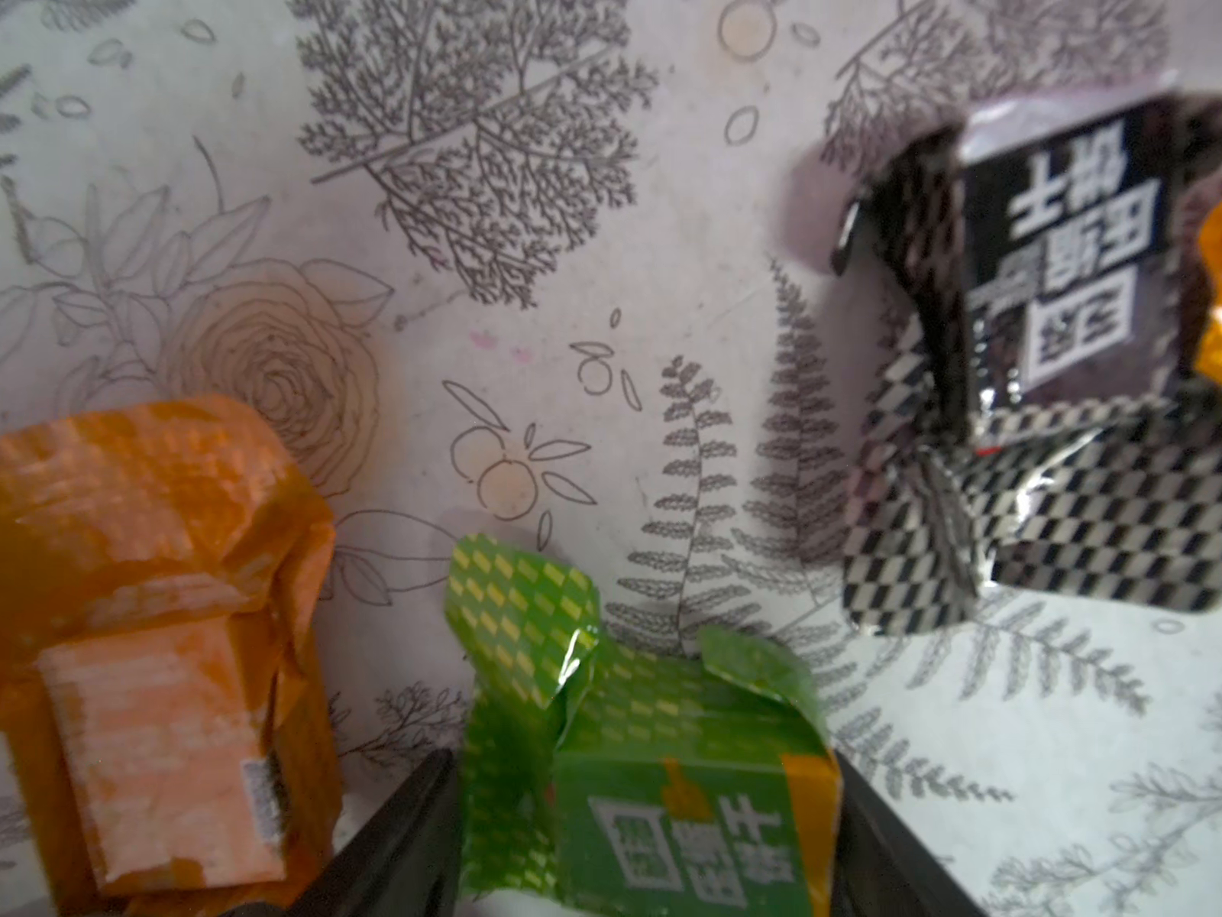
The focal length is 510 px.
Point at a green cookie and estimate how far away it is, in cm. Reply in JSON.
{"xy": [662, 714], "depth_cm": 7.9}
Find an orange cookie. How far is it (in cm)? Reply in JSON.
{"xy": [123, 636], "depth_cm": 7.6}
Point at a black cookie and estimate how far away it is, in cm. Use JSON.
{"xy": [1052, 356], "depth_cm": 7.1}
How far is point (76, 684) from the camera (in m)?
0.076
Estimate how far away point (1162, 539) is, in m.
0.076
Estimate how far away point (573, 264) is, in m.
0.082
